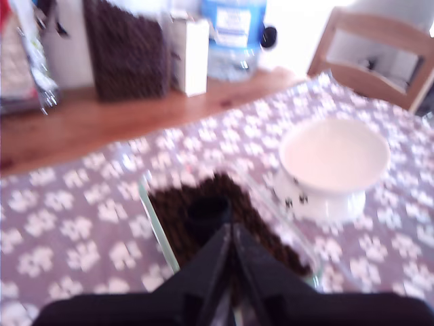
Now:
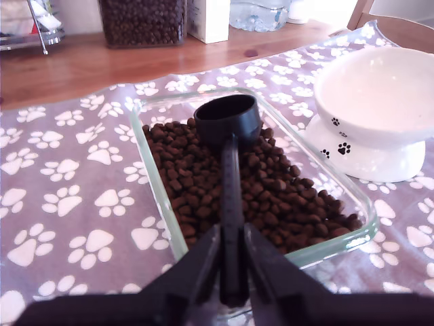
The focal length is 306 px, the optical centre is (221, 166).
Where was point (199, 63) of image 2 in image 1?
[181, 115]
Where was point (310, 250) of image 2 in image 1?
hidden
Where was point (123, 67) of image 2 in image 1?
[115, 123]
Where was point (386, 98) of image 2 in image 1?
[333, 159]
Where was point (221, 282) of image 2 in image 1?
on the gripper
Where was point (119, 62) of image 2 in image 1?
[111, 118]
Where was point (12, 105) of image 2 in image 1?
[22, 167]
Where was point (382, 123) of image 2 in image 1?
[330, 182]
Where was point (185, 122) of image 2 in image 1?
[179, 185]
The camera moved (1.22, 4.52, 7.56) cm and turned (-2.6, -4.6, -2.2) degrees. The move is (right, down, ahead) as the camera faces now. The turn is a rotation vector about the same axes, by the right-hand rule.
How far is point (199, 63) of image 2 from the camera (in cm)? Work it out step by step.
Match in image 1: (181, 115)
Lens distortion: small
Without the rotation = (181, 115) rotated by (2.6, 4.6, 2.2) degrees = (208, 100)
Parallax in y = 100 - 63 = 37 px
Pixels from centre = 100 - 166 = -66 px
Depth = (focal length * move down - pixels from centre * move ahead) / parallax = (306 * 4.52 - (-66) * 7.56) / 37 = (1383.12 - (-498.96)) / 37 = 1882.08 / 37 = 50.9 cm
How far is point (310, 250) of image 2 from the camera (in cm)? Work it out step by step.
Match in image 1: hidden, so can't triangulate
Depth by eye: about 15.4 cm
